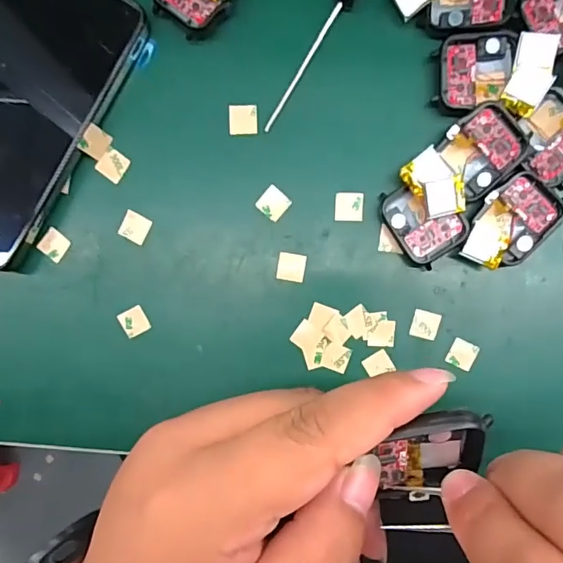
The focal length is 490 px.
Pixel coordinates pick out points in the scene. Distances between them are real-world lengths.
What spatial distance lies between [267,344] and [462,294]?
11.6 cm

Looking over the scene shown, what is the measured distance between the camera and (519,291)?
27.9 cm

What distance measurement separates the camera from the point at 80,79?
0.314 m

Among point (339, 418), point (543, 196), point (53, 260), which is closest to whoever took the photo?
point (339, 418)

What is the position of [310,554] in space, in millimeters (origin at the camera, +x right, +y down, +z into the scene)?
(8, 76, 126)

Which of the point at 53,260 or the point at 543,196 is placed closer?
the point at 543,196

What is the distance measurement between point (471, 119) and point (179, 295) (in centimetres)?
18.4

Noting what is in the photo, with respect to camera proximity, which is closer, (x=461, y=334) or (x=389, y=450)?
(x=389, y=450)

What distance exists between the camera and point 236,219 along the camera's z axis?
0.290 metres

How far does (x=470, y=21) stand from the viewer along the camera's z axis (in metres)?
0.277

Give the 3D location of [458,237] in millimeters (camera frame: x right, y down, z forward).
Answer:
(97, -22, 273)

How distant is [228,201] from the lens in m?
0.291

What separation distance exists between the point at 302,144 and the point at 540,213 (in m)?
0.136

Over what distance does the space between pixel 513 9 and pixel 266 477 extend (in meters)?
0.272

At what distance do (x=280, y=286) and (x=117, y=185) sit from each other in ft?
0.360

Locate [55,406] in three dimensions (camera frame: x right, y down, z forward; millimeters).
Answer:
(-137, 77, 291)

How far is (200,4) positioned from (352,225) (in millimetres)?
140

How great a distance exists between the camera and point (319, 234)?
288 millimetres

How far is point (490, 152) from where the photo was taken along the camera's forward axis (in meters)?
0.272

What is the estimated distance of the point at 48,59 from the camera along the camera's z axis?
30.6 cm

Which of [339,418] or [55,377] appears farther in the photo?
[55,377]

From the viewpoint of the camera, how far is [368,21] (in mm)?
288

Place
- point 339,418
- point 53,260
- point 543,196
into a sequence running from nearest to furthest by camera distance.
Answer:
1. point 339,418
2. point 543,196
3. point 53,260
